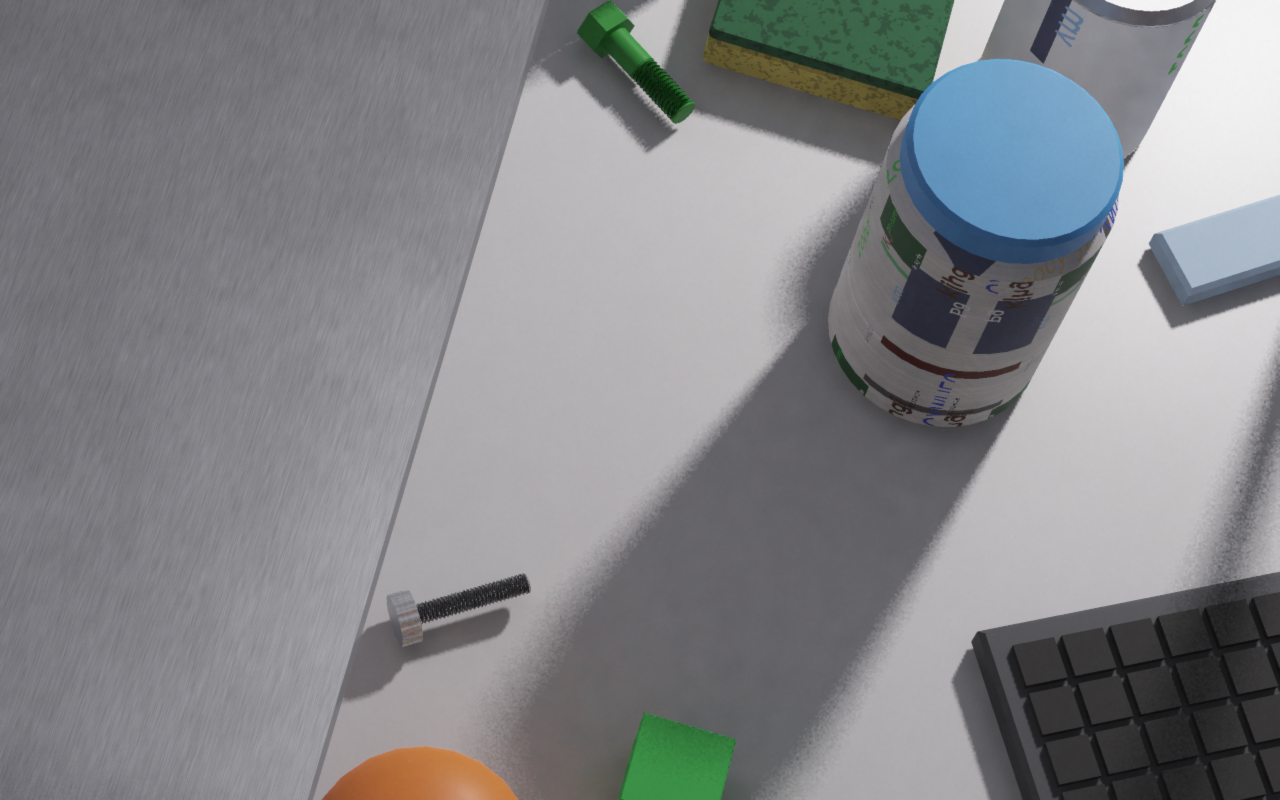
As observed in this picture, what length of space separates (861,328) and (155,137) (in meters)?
0.885

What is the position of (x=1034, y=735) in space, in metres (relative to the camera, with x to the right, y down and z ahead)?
(0.141, 0.120, 0.983)

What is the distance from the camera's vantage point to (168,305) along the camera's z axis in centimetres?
174.3

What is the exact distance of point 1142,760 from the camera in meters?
0.981

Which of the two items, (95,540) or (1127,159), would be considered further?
(95,540)

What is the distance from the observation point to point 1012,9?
1.066 m

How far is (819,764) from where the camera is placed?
98.3 cm

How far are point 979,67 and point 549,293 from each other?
0.195 metres

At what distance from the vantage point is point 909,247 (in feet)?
3.146

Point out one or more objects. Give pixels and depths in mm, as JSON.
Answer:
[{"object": "jar", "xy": [975, 241], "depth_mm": 936}]

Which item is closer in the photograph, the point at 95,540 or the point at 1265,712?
the point at 1265,712

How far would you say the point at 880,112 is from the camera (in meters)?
1.112

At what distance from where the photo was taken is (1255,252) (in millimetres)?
1093

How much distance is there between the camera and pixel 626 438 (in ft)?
3.391

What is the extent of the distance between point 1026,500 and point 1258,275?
0.462 ft

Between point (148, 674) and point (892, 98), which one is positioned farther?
point (148, 674)

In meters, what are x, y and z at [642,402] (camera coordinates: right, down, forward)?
(0.001, 0.001, 1.041)
